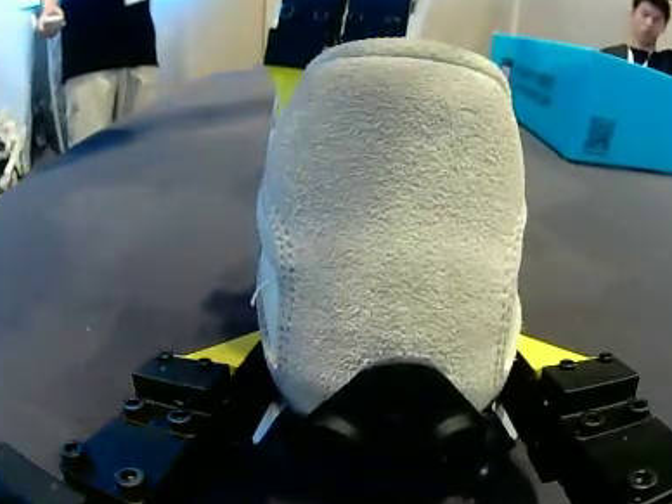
Distance from point [246, 366] to point [305, 203], in centimetres?
Answer: 5.1cm
How far into the scene is point [305, 203], counting from the camera, in centimetres?
Answer: 8.0cm
i need the depth for point [163, 250]
Answer in centimetres.
Answer: 21.5cm
